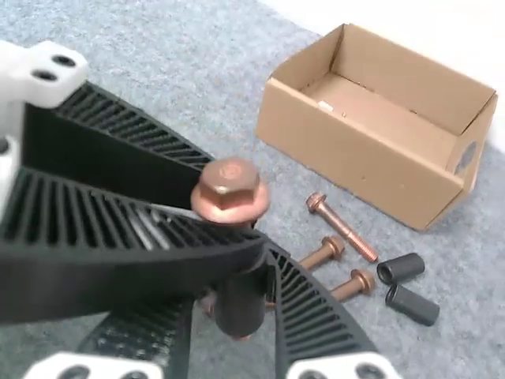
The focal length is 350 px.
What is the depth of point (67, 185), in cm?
8.4
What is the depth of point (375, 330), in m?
0.259
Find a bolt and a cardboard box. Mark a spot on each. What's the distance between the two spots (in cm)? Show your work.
Bolt: at (316, 204), depth ~ 30.6 cm
Cardboard box: at (383, 120), depth ~ 42.5 cm
Gap in the image plane ~ 13.6 cm
Depth gap = 42.5 - 30.6 = 11.9 cm
Straight-line distance = sqrt(gap in the image plane**2 + depth gap**2) = sqrt(13.6**2 + 11.9**2) = 18.1 cm
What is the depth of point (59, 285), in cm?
6.6
